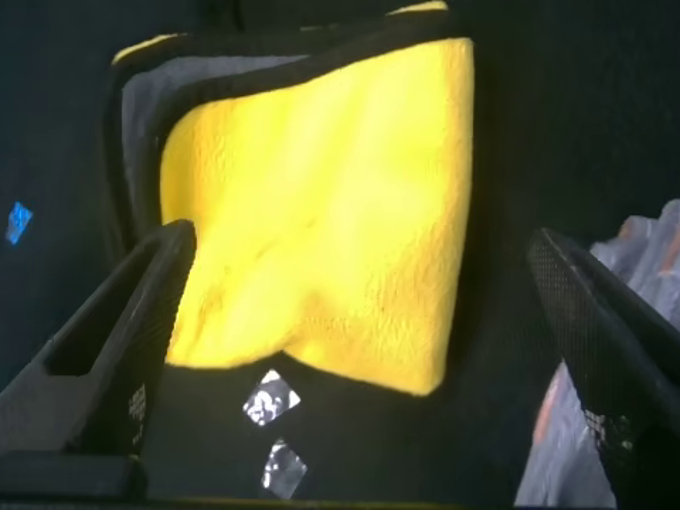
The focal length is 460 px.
[request] The spot at (126, 434) and the spot at (677, 133): which one is nearer to the camera?
[reply] the spot at (126, 434)
[request] Find which of the spot at (122, 445) and the spot at (162, 155) lies farther from the camera.
[reply] the spot at (162, 155)
[request] Check: the yellow towel at (326, 213) nearer than 10 inches to camera?
[reply] yes
[request] How far is the spot at (478, 75) from where the picture was taken?
[reply] 8 inches
[request] distance camera the spot at (347, 203)
[reply] 7 inches
[request] In the actual world, the yellow towel at (326, 213) is how far from the spot at (162, 155)?
[reply] 3 inches
[request] What's the distance from my viewpoint to the spot at (136, 67)?
[reply] 7 inches
